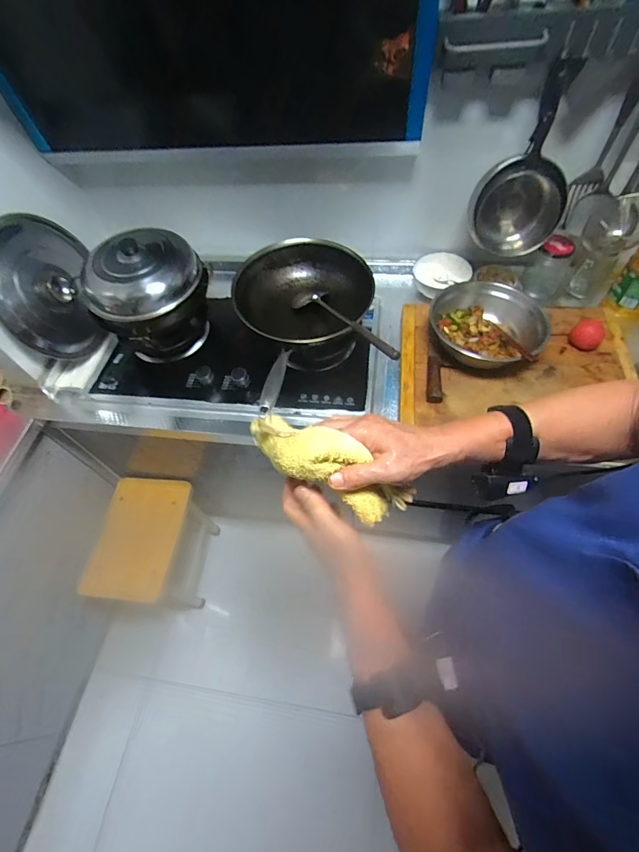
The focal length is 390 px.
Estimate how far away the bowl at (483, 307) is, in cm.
88.0
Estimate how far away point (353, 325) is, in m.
0.84
